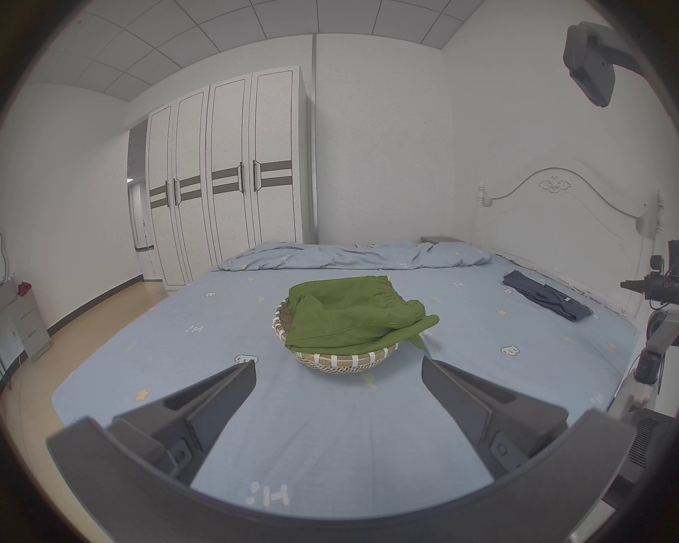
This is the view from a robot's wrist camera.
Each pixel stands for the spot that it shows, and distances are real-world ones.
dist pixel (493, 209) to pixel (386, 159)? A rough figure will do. 44 inches.
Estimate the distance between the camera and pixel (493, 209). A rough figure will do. 46 inches.
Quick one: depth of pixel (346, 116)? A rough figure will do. 59 inches.
